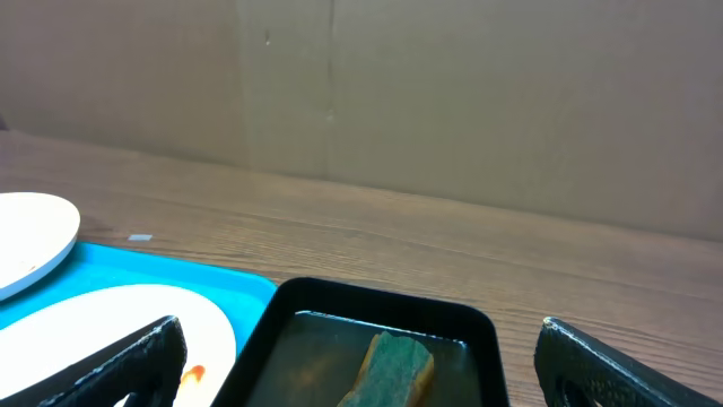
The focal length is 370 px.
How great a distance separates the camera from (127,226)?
467 millimetres

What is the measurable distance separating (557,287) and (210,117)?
0.59 m

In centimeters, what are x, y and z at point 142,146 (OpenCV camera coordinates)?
(-42.1, -10.9, 71.1)

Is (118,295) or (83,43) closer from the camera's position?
(118,295)

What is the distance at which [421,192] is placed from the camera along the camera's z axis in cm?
62.6

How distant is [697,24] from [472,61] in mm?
264

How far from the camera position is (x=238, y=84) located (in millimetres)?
605

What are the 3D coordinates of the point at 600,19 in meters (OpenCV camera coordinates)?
(0.310, -0.233, 0.465)

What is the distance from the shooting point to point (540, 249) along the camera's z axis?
49.3 centimetres

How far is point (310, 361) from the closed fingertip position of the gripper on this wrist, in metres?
0.23

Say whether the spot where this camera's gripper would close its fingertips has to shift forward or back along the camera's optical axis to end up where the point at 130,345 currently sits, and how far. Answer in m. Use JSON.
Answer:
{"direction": "back", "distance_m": 0.020}

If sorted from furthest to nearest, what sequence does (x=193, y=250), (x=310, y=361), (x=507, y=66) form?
(x=507, y=66), (x=193, y=250), (x=310, y=361)

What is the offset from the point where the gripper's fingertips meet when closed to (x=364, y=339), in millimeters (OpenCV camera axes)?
(6, 87, 229)

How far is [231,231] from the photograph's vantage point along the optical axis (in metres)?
0.48

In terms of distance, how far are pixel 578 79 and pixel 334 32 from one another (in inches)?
13.78

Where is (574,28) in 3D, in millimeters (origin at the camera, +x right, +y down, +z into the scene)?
(283, -227, 475)

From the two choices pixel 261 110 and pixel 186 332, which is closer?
pixel 186 332

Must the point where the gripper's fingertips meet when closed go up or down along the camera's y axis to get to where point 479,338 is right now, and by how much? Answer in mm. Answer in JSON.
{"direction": "down", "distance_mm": 80}

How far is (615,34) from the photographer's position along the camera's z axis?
0.47 m

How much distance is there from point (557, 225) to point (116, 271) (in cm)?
59.1

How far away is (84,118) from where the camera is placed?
71.6 centimetres

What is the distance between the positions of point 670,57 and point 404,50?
341 millimetres

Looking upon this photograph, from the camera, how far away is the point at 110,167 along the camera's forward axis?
62.9cm

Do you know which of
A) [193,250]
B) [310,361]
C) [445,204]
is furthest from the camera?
[445,204]

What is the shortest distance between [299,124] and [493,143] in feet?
1.02

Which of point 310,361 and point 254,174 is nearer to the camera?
point 310,361

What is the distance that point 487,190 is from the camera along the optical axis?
0.60 m
